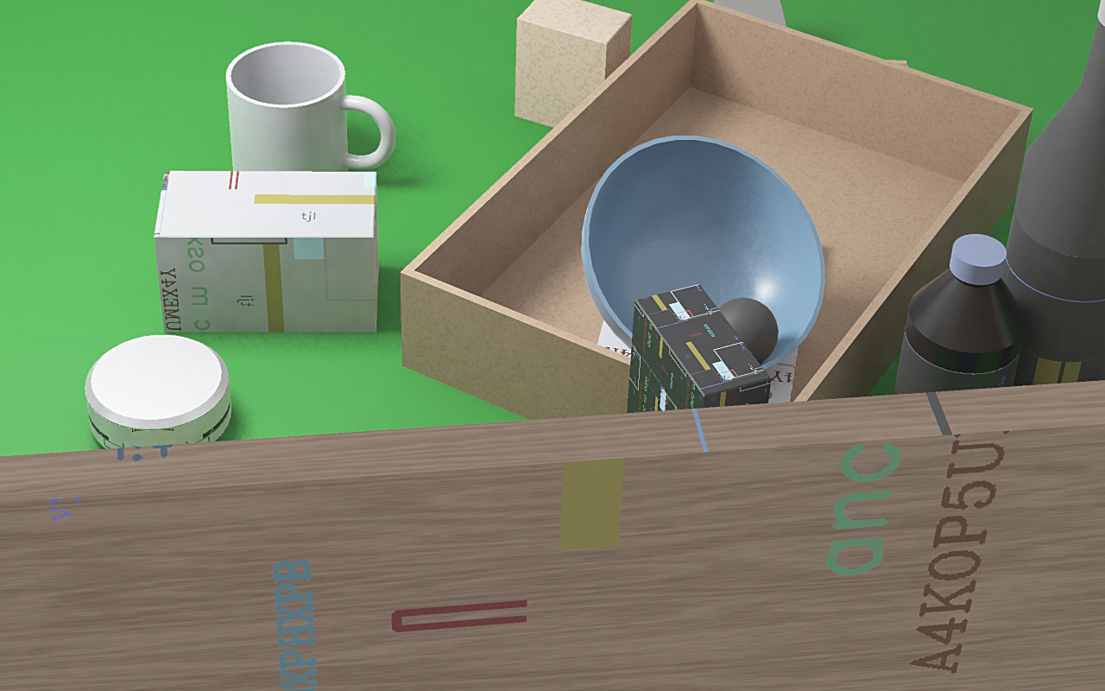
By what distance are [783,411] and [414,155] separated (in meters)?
0.91

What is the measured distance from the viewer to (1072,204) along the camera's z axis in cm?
124.7

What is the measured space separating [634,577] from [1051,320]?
0.65 metres

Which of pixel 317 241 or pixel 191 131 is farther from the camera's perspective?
pixel 191 131

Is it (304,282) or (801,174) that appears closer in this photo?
(304,282)

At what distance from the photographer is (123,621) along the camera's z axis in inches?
27.35

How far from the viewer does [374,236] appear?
1.39m

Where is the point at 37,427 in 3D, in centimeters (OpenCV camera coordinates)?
(-31.1, 4.9, 135.4)

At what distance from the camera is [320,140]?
1.50 metres

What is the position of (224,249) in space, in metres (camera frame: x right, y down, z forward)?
(-0.203, -0.059, 1.383)

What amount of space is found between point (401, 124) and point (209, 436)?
36.0 cm

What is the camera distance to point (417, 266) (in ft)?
4.47

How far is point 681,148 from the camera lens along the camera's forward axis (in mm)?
1396

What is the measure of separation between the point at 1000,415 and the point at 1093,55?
57.3 cm

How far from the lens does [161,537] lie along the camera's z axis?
67.4cm

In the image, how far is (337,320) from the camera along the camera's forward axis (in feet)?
4.67

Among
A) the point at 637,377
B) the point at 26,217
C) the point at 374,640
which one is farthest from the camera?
the point at 26,217

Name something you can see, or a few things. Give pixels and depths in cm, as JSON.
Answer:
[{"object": "can", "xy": [158, 393], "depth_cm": 132.8}, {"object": "bowl", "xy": [702, 236], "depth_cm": 143.1}]
